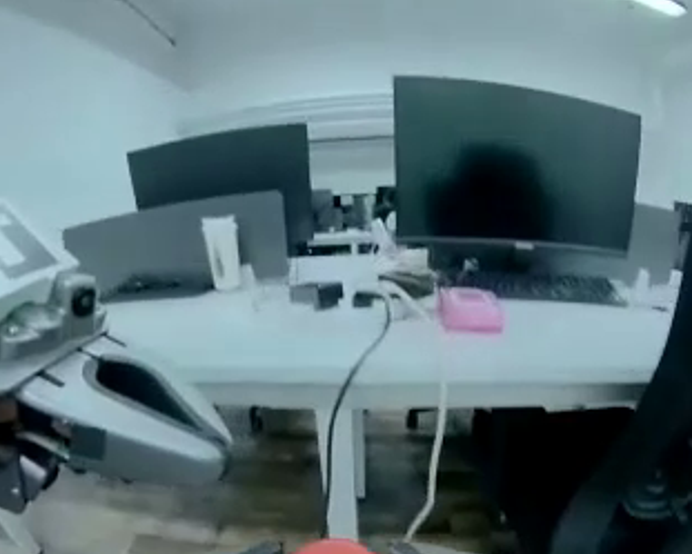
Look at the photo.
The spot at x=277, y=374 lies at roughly 40cm from the camera.
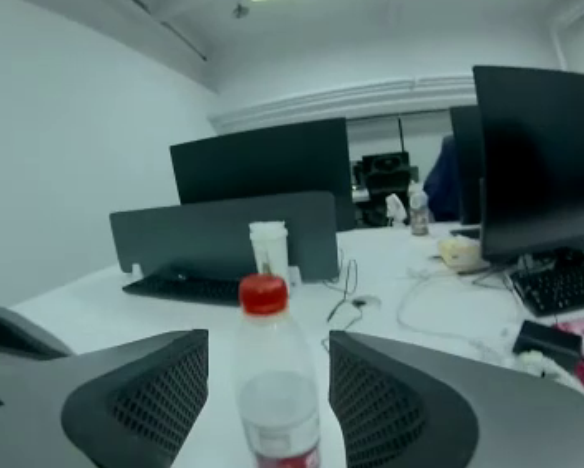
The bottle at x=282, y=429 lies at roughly 15cm from the camera.
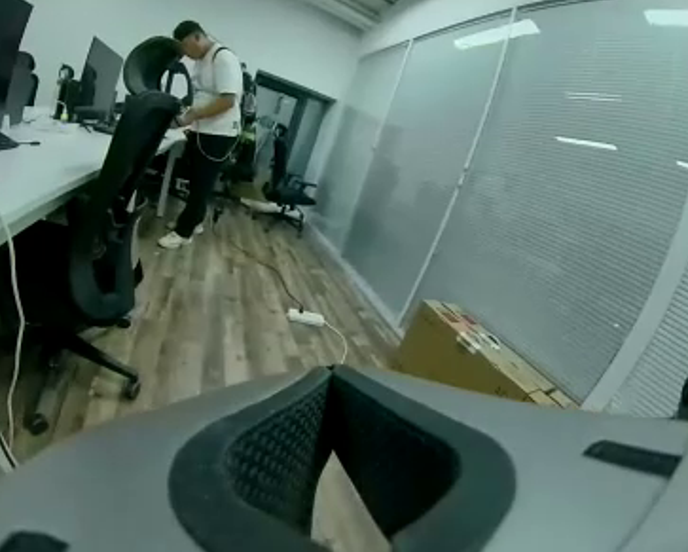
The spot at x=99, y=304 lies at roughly 62cm from the camera.
